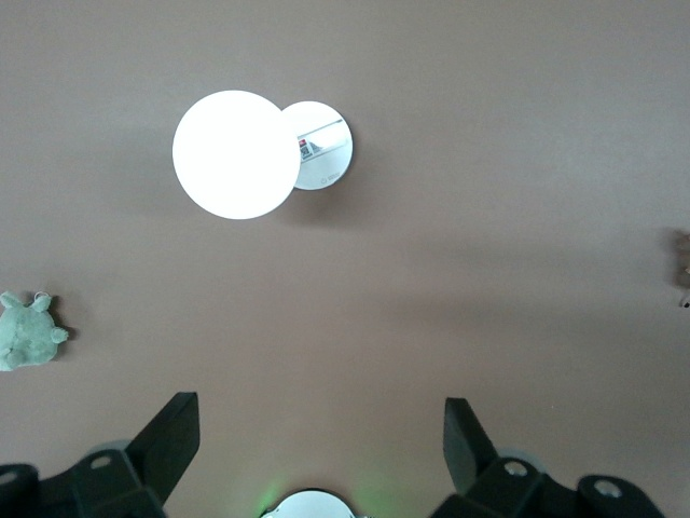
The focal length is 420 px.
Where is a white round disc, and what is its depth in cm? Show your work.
Location: (235, 150)
Opposite edges: (236, 91), (236, 218)
Apparent span = 218 - 91 = 127 px
True span ≈ 11.6 cm
Depth = focal length * true span / apparent span = 420 * 11.6 / 127 = 38.4 cm
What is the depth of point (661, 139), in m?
0.59
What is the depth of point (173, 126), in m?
0.60
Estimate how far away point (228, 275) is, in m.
0.64
